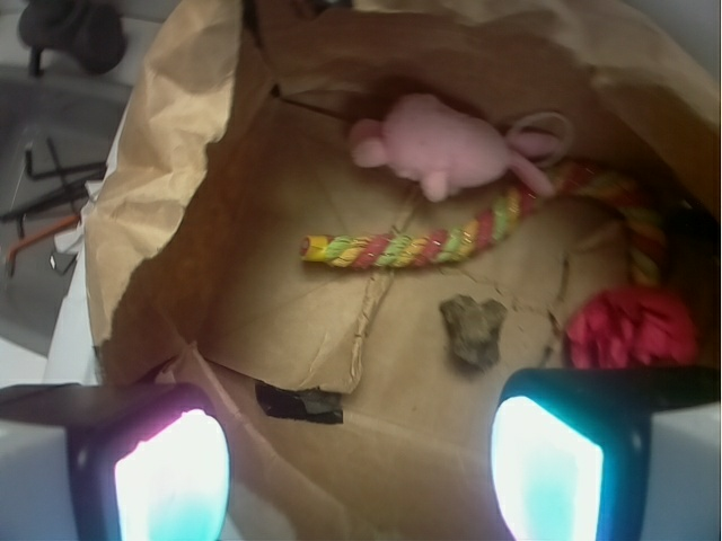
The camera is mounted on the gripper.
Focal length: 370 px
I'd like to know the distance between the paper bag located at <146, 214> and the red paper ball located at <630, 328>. ~21.3 centimetres
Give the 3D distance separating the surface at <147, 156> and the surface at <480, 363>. ~17.0 centimetres
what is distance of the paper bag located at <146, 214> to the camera ~9.8 centimetres
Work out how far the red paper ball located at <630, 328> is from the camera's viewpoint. ~17.4 centimetres
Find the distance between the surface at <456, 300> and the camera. ~20.2 centimetres
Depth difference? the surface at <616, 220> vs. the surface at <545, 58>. ~5.5 centimetres
